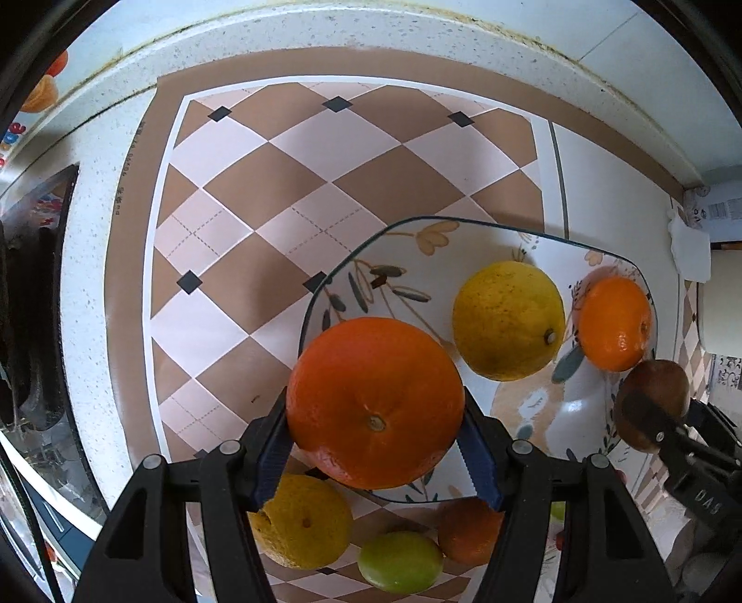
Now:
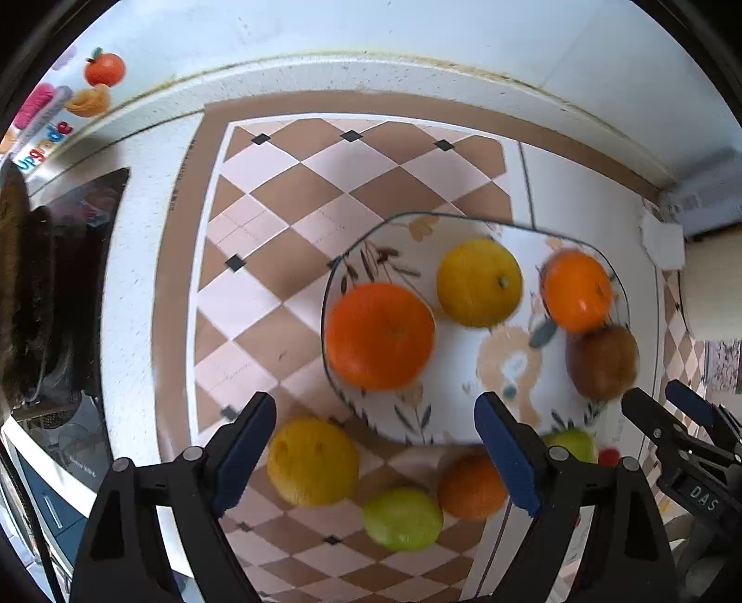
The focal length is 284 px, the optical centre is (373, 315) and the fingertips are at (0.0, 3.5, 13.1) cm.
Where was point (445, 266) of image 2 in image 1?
[468, 299]
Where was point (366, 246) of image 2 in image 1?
[356, 266]
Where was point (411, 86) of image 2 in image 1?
[418, 43]
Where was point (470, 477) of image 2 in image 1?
[470, 517]
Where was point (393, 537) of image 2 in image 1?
[390, 585]
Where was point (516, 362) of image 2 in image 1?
[536, 399]
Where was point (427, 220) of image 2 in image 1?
[442, 227]
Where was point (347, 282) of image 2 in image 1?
[331, 317]
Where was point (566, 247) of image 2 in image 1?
[607, 264]
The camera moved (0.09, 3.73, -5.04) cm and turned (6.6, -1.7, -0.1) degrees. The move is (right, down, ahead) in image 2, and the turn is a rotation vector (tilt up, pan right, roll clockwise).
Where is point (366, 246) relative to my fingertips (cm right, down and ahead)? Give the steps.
Match in image 1: (356, 266)
Lens distortion: small
With the camera's turn undone = (356, 266) rotated by (-6.6, 1.7, 0.1) degrees = (365, 299)
Shift in y = 299 − 246 = 53 px
Pixels from centre = 299 − 315 = -16 px
Depth = (focal length × move down − pixels from centre × move ahead) / shift = (284 × 3.73 − (-16) × (-5.04)) / 53 = (1059.32 − 80.64) / 53 = 978.68 / 53 = 18.5 cm
Right of the camera = (x − centre x) × depth / focal length = (366 − 373) × 18.5 / 284 = -0.5 cm
Down from the camera = (y − centre y) × depth / focal length = (246 − 315) × 18.5 / 284 = -4.5 cm
Offset = (right, down, depth) − fingertips = (-0.5, -4.5, 18.5) − (0.0, 3.5, 13.1) = (-0.5, -8.0, 5.4) cm
Between the fingers? no
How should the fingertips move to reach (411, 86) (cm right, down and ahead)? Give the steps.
Match in image 1: (418, 43)
Lens distortion: too large to triangulate
Estimated depth ≈ 20.1 cm
Right of the camera ≈ 3.5 cm
Down from the camera ≈ -21.5 cm
Offset = (right, down, depth) − fingertips = (3.5, -21.5, 20.1) − (0.0, 3.5, 13.1) = (3.5, -25.0, 7.0) cm
Between the fingers? no
